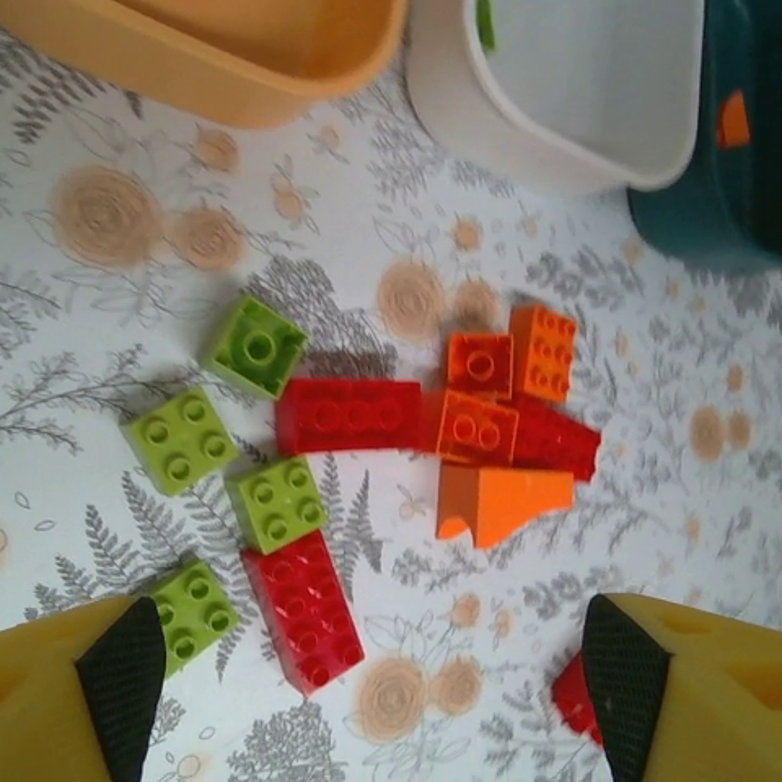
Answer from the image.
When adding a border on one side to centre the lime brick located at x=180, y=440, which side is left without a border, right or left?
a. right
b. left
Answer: a. right
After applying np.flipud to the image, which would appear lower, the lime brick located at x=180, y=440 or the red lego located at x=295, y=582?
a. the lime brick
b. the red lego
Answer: a. the lime brick
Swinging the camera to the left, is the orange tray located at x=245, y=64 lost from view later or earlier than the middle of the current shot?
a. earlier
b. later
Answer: b. later
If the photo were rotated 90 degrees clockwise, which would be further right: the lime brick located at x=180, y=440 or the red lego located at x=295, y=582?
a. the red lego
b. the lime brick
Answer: b. the lime brick
